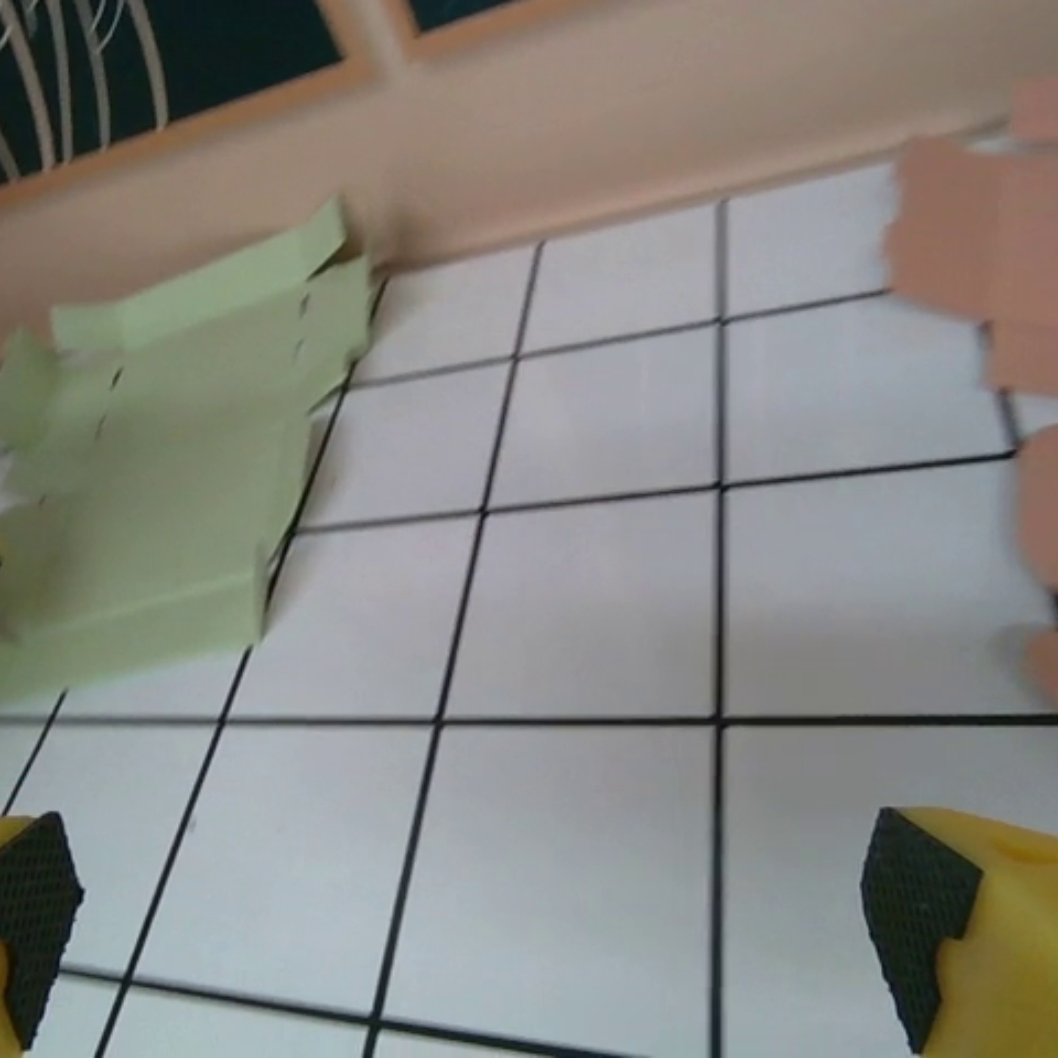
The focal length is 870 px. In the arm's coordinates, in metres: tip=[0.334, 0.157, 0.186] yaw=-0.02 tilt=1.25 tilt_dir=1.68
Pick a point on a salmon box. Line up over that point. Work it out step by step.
Salmon box: pixel (1043, 331)
Where the gripper would land: below the image
Error right in the image ≈ 0.170 m
Error up in the image ≈ 0.236 m
Image right, in the arm's axes = (cos(yaw), sin(yaw)) = (cos(-0.02), sin(-0.02)) = (1.000, -0.020)
Image up, in the arm's axes = (-sin(yaw), cos(yaw)) = (0.020, 1.000)
Move = error right × image right + error up × image up = 0.170 × (1.000, -0.020) + 0.236 × (0.020, 1.000) = (0.175, 0.233) m
New position = tip + move = (0.334, 0.157) + (0.175, 0.233) = (0.509, 0.390) m
Distance to move = √(0.175² + 0.233²) = 0.291 m
Lined up before the move (within 0.02 m)? 0.291 ≥ 0.02, so no
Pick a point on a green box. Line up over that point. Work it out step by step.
Green box: pixel (164, 497)
Where the gripper would land: below the image
Error right in the image ≈ -0.237 m
Error up in the image ≈ 0.311 m
Image right, in the arm's axes = (cos(yaw), sin(yaw)) = (cos(-0.02), sin(-0.02)) = (1.000, -0.020)
Image up, in the arm's axes = (-sin(yaw), cos(yaw)) = (0.020, 1.000)
Move = error right × image right + error up × image up = -0.237 × (1.000, -0.020) + 0.311 × (0.020, 1.000) = (-0.231, 0.316) m
New position = tip + move = (0.334, 0.157) + (-0.231, 0.316) = (0.103, 0.473) m
Distance to move = √((-0.231)² + 0.316²) = 0.391 m
Lined up before the move (within 0.02 m)? 0.391 ≥ 0.02, so no
